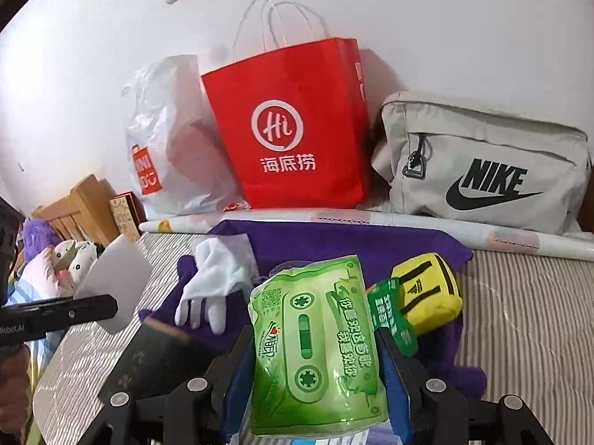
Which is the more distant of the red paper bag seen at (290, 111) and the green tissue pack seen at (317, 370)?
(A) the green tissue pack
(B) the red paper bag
(B) the red paper bag
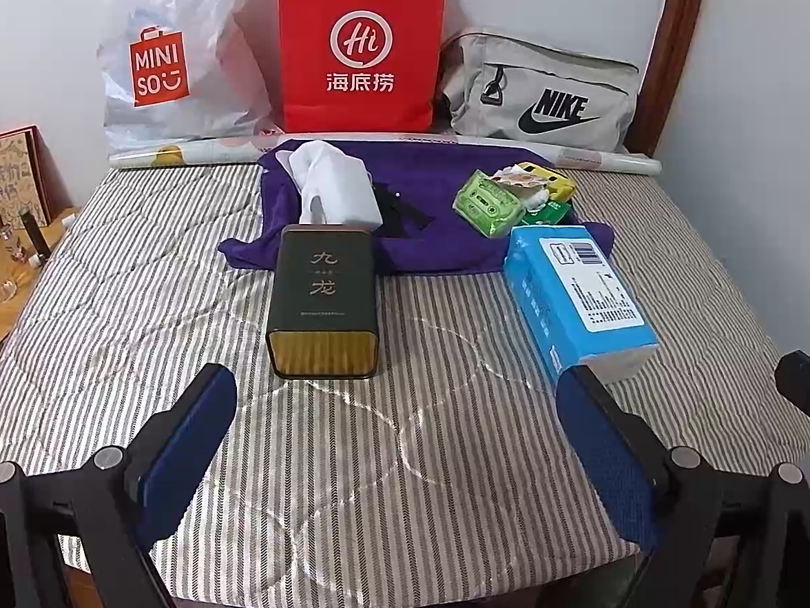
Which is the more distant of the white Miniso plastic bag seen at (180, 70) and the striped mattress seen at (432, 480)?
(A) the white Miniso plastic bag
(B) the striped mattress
(A) the white Miniso plastic bag
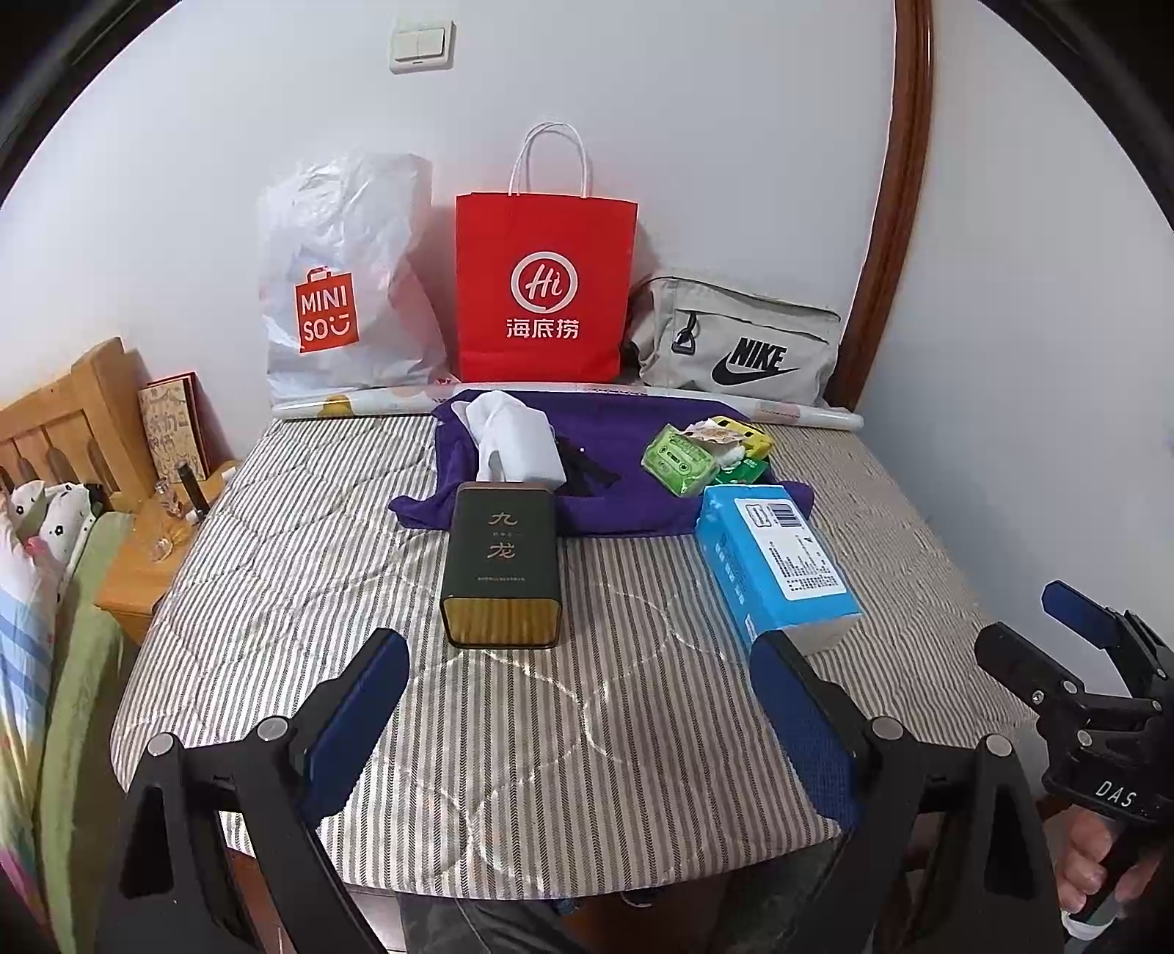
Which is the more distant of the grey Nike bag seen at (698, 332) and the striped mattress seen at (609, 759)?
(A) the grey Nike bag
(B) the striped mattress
(A) the grey Nike bag
